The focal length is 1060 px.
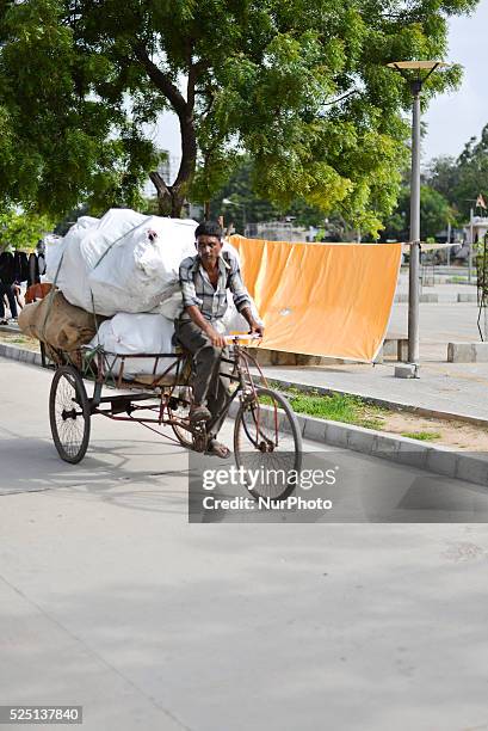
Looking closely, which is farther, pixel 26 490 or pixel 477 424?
pixel 477 424

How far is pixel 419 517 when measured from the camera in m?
6.29

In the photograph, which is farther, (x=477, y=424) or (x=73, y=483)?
(x=477, y=424)

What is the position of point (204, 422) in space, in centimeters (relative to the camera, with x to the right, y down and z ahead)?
(-25, 36, 679)

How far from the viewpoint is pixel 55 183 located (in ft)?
60.2

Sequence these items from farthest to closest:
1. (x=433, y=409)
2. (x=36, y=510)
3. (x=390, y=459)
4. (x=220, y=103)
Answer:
(x=220, y=103) → (x=433, y=409) → (x=390, y=459) → (x=36, y=510)

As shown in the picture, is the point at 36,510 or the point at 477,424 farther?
the point at 477,424

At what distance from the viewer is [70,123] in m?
18.0

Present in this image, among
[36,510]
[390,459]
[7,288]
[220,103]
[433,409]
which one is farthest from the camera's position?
[7,288]

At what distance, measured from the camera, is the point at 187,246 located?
7.49 meters

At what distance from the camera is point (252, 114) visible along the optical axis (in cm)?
1700

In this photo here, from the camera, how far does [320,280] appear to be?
13688mm

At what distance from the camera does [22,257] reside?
2220 cm

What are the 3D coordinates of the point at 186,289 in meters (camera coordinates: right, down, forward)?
(-0.37, -0.49, 6.81)

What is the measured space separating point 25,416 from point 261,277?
520 cm

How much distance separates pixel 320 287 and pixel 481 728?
410 inches

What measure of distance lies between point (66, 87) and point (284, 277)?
6.14m

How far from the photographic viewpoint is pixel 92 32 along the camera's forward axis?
61.0 feet

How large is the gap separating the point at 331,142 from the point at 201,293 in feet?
38.0

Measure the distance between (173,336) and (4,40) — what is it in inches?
517

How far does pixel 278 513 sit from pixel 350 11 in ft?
44.1

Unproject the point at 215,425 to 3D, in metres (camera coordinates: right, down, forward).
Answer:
(-0.18, 0.39, 6.86)

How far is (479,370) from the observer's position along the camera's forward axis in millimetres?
13023
